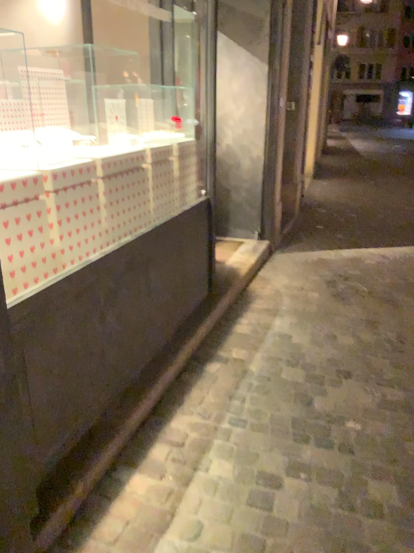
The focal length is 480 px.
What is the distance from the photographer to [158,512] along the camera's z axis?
1.71m

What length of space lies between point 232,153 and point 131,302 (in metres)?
2.71

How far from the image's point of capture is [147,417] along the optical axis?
2181 millimetres

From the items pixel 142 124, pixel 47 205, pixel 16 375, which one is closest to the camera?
pixel 16 375

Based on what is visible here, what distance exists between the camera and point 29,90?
2.39 m

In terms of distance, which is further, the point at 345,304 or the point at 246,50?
the point at 246,50

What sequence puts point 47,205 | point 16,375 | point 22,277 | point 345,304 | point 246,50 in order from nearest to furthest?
1. point 16,375
2. point 22,277
3. point 47,205
4. point 345,304
5. point 246,50

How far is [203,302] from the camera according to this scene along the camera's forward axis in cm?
332

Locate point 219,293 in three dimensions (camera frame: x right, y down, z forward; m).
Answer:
(0.09, 0.13, 3.54)

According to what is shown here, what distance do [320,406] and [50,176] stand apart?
163 cm

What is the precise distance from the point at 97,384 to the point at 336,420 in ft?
3.65

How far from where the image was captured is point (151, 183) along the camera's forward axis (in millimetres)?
2832

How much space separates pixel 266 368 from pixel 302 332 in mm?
564

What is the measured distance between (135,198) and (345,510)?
1.81m

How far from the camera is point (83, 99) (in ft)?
8.87

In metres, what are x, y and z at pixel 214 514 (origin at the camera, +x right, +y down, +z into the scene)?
(0.03, 0.84, 1.71)

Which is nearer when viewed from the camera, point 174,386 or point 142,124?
point 174,386

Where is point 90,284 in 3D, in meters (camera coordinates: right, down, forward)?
(-0.47, 0.03, 1.92)

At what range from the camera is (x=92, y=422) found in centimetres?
205

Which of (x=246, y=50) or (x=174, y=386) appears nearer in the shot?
(x=174, y=386)

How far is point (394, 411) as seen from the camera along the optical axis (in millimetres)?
2356

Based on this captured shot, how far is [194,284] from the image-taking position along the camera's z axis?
10.4 feet

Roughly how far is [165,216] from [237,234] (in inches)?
74.3
